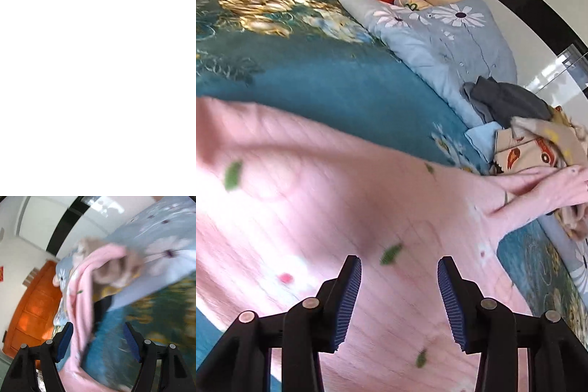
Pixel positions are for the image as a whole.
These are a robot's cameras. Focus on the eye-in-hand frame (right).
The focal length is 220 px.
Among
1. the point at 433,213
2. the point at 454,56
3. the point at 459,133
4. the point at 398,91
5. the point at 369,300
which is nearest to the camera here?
the point at 369,300

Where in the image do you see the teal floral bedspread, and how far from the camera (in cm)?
[320, 70], 29.4 cm

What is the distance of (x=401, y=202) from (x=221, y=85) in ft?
0.80

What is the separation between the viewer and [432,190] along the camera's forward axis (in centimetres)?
19.5

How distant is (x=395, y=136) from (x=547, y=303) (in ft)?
1.46

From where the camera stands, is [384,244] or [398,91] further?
[398,91]

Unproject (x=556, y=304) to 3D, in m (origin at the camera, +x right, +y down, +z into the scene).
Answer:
(0.381, 0.249, 0.367)

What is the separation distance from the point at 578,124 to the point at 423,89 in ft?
1.70

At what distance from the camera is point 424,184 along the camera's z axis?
0.19 metres

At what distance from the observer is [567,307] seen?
15.80 inches

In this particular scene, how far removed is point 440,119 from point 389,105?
0.441ft

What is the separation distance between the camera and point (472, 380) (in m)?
0.16

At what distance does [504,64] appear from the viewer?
84.8cm

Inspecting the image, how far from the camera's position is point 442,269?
0.343 ft

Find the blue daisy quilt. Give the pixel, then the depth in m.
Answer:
[448,40], 0.672 m

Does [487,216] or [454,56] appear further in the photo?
[454,56]

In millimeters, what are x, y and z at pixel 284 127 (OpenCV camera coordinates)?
(-78, -50, 143)

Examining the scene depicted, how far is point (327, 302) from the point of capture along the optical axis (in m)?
0.08

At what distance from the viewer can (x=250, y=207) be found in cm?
11.2
